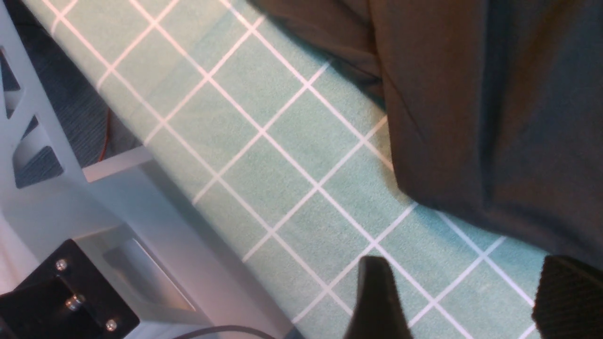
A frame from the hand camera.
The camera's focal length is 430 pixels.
**Question:** Okay, the spot at (197, 114) versus the spot at (72, 110): which one's closer to the camera?
**Answer:** The spot at (197, 114), I think.

**Question:** The spot at (436, 152) or the spot at (69, 123): which one is farther away from the camera?
**Answer:** It would be the spot at (69, 123).

**Question:** How much is the distance from the spot at (69, 123) to the spot at (244, 180), in centimetres?
**Answer:** Roughly 91.8 cm.

**Question:** Say how far the spot at (390, 45) is from the spot at (197, 114). (Unit: centimetres)
**Answer:** About 12.6 cm, straight-line.

**Question:** At what distance from the camera does the spot at (142, 51) appear, in centimetres?
**Answer:** 27.4 cm.

**Question:** how far is the spot at (142, 51) from the spot at (72, 110) in real life
(Unit: centimetres)
**Answer:** About 86.4 cm, straight-line.

**Question:** how far away is the spot at (244, 180) from the camera in this shot
(Unit: centimetres)
**Answer:** Its depth is about 26.7 cm.

